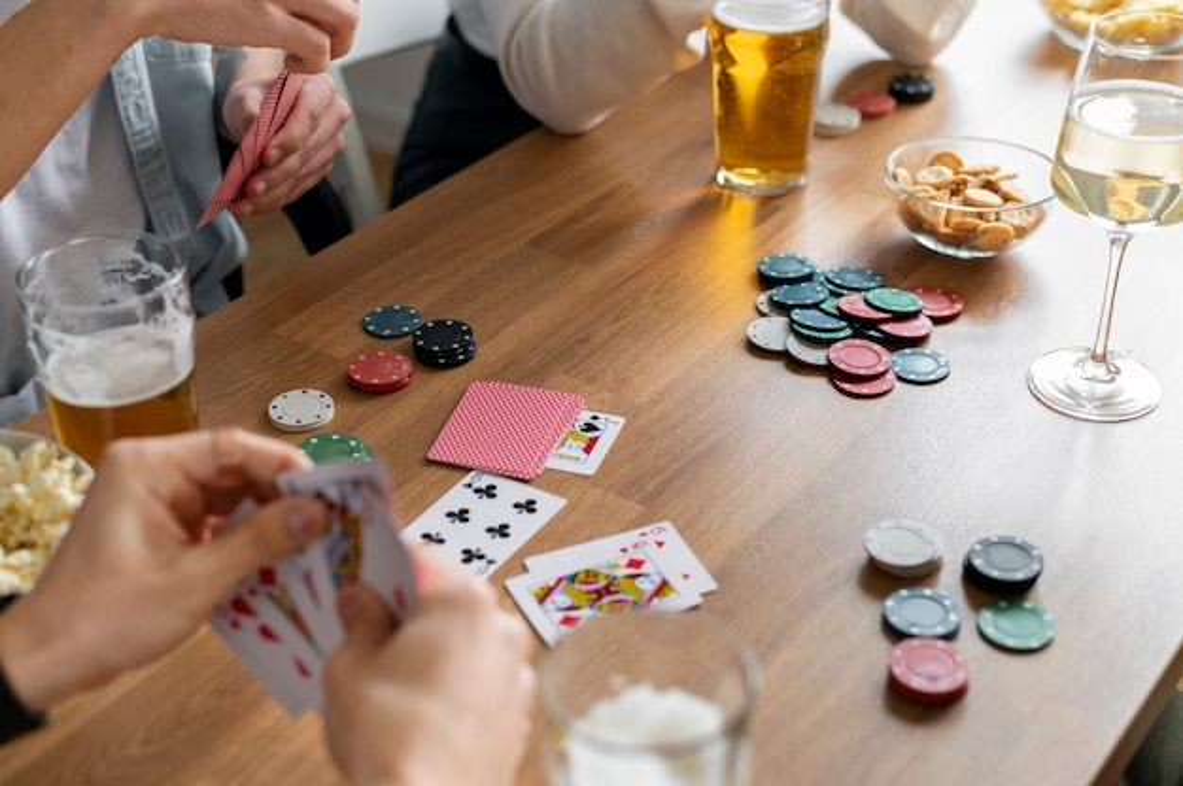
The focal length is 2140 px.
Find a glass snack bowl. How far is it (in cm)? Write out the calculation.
Pixel: (970, 193)
Endpoints: (887, 184), (1051, 201)
Span in pixels = √((1051 − 887)² + (201 − 184)²) = 165 px
Real span ≈ 10.9 cm
Depth = focal length × real span ÷ span in pixels = 2140 × 10.9 ÷ 165 = 141.4 cm
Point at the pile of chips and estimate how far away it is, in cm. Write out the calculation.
Pixel: (851, 324)
Endpoints: (758, 297), (947, 359)
Span in pixels = √((947 − 758)² + (359 − 297)²) = 199 px
Real span ≈ 12.3 cm
Depth = focal length × real span ÷ span in pixels = 2140 × 12.3 ÷ 199 = 132.3 cm
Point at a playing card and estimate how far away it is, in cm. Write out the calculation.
Pixel: (596, 594)
Endpoints: (516, 603), (700, 596)
Span in pixels = √((700 − 516)² + (603 − 596)²) = 184 px
Real span ≈ 9.6 cm
Depth = focal length × real span ÷ span in pixels = 2140 × 9.6 ÷ 184 = 111.7 cm
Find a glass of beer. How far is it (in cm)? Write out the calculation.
Pixel: (112, 337)
Endpoints: (95, 235), (127, 435)
Span in pixels = √((127 − 95)² + (435 − 235)²) = 203 px
Real span ≈ 10.9 cm
Depth = focal length × real span ÷ span in pixels = 2140 × 10.9 ÷ 203 = 114.9 cm
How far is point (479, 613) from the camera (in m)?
0.944
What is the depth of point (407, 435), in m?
1.240
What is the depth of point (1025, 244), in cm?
141.4
